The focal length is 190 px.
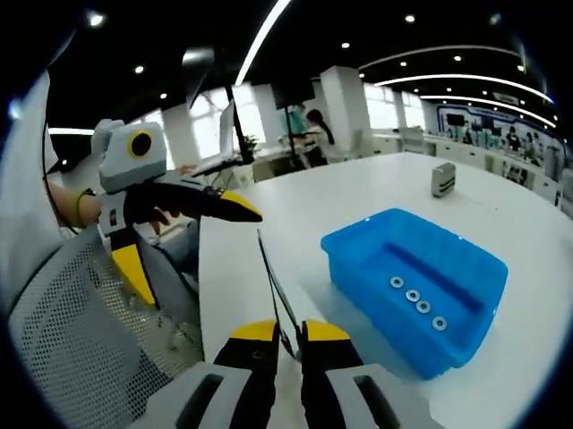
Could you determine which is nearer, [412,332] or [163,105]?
[412,332]

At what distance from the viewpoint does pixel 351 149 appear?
2203 mm

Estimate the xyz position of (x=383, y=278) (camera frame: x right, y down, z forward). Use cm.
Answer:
(10.3, 5.3, 18.3)

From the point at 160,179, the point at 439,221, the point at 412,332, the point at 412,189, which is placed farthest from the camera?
the point at 412,189

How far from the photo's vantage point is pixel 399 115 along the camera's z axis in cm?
435.9

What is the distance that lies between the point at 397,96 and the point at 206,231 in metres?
6.60

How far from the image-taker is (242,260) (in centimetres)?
26.9

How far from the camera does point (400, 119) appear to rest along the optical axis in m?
4.41

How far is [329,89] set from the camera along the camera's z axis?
3276 mm

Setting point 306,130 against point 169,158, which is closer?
point 306,130

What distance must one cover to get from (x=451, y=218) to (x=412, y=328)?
0.935 feet

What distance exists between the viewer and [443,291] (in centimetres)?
13.9

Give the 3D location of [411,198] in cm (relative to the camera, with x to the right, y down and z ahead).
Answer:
(27.1, -6.9, 35.2)

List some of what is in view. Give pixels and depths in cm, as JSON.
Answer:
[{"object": "blue container", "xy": [375, 308], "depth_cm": 13.0}]

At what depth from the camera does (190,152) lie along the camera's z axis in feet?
11.82

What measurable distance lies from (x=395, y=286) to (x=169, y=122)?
4809 mm

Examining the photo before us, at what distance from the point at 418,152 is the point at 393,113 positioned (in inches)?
133.95

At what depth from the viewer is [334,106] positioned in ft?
11.28
